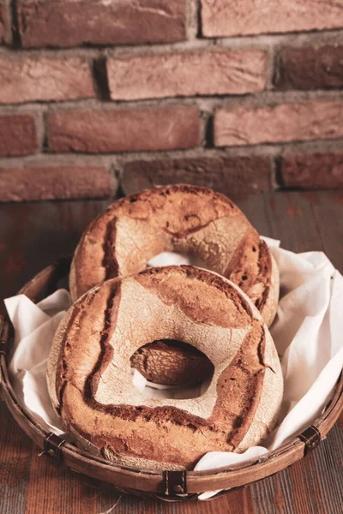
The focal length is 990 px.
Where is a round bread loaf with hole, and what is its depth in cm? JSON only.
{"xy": [145, 322], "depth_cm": 111.5}
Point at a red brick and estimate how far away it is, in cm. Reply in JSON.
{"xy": [186, 74], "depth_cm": 139.4}
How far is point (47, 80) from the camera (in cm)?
139.2
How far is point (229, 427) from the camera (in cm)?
103.3
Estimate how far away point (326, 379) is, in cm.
108.3
